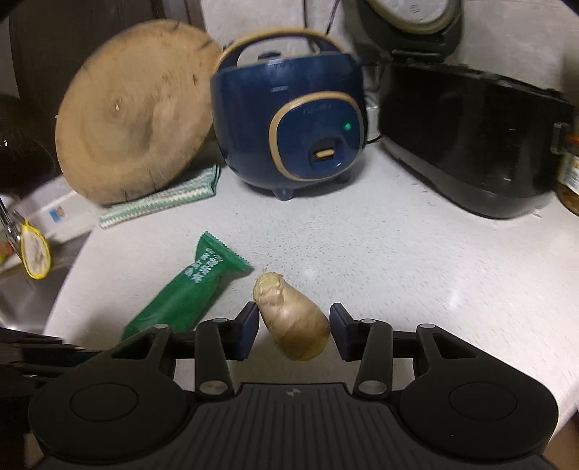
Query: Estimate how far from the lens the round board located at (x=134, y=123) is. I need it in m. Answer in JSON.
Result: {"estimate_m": 0.362}
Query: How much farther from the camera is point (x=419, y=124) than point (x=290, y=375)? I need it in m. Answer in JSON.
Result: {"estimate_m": 0.116}
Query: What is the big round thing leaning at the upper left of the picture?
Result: It is a round wooden cutting board.
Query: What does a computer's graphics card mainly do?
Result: It mainly handles drawing the images and video shown on the screen.
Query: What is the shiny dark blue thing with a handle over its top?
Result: A rice cooker
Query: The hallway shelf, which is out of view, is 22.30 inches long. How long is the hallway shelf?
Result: 22.30 inches
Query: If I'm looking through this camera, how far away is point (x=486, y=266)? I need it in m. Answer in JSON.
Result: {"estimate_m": 0.213}
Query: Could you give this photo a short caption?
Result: Robot gripper over a kitchen counter
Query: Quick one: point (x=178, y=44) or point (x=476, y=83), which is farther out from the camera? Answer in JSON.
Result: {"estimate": "point (x=178, y=44)"}
